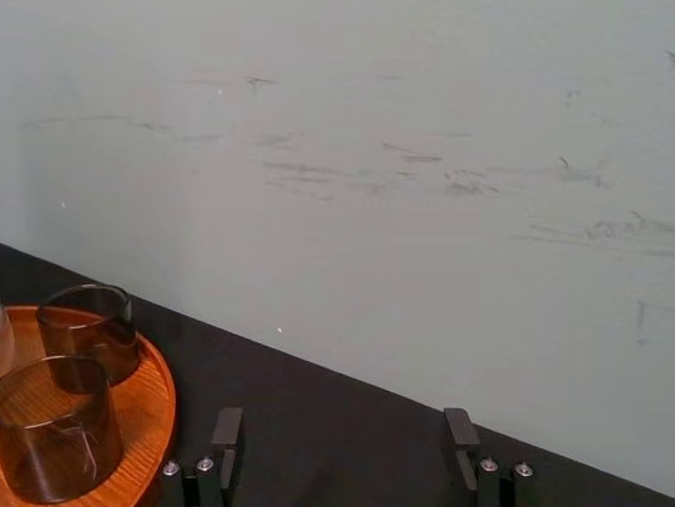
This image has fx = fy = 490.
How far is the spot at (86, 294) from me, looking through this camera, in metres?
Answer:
The depth of the spot at (86, 294) is 0.396 m.
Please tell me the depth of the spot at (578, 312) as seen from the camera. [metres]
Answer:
The distance between the camera and the spot at (578, 312) comes out to 0.320 m.
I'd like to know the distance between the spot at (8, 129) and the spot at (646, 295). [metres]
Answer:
The Euclidean distance from the spot at (8, 129) to the spot at (646, 295) measures 0.644 m.
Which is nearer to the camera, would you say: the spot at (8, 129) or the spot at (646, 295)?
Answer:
Measured from the camera, the closer of the spot at (8, 129) and the spot at (646, 295) is the spot at (646, 295).
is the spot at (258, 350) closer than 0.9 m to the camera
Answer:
Yes.
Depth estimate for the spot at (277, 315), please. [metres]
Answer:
The spot at (277, 315) lies at roughly 0.439 m from the camera.
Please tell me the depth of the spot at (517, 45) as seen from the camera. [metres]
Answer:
The distance between the lens and the spot at (517, 45) is 0.293 m.
